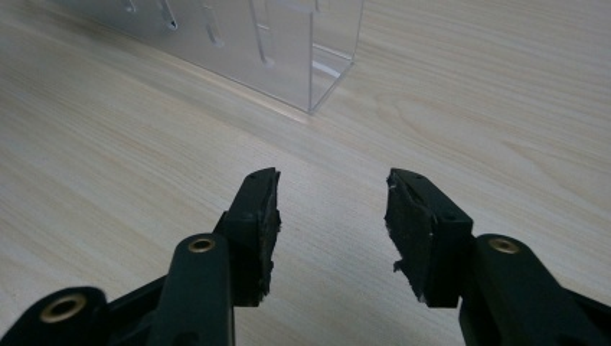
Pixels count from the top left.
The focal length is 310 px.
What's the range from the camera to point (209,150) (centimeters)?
It's roughly 18.6 centimetres from the lens.
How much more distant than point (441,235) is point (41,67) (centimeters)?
Looks like 15.7 centimetres.
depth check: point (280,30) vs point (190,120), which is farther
Point (190,120) is further away.
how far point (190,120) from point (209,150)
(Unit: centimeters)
Roughly 2.9 centimetres.
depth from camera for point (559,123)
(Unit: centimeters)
19.9 centimetres from the camera.
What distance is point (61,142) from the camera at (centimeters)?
18.9 centimetres.
